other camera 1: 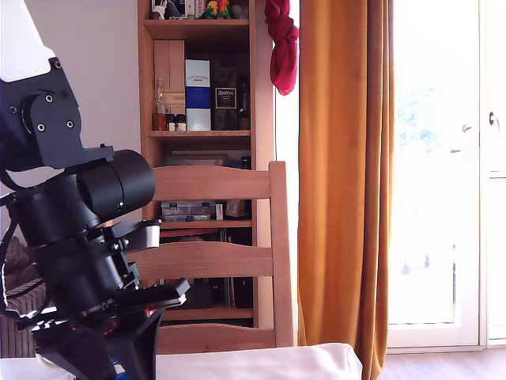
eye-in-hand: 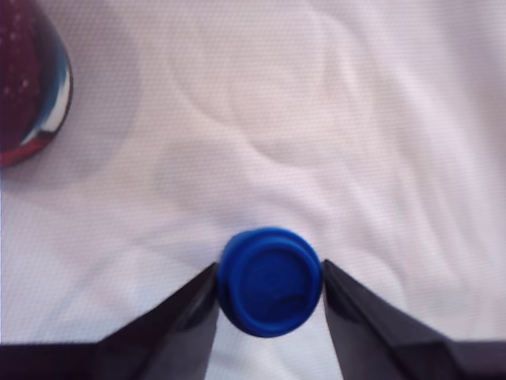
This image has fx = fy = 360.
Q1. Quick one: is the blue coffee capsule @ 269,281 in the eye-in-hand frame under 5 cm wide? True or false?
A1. True.

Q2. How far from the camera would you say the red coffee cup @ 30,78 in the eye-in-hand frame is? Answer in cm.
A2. Roughly 9.9 cm.

